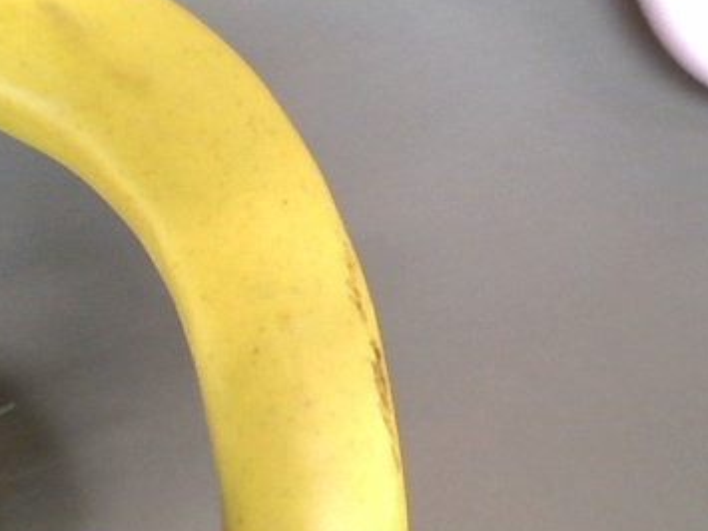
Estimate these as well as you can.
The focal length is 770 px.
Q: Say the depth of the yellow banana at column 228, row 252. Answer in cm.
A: 12.3 cm
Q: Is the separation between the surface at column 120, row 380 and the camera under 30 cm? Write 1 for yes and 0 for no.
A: 0
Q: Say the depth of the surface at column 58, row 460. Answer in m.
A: 0.420 m
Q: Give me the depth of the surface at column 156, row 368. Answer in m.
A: 0.401 m
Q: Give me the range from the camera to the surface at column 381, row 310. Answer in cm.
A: 39.7 cm
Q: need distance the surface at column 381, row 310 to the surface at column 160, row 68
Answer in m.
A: 0.283 m
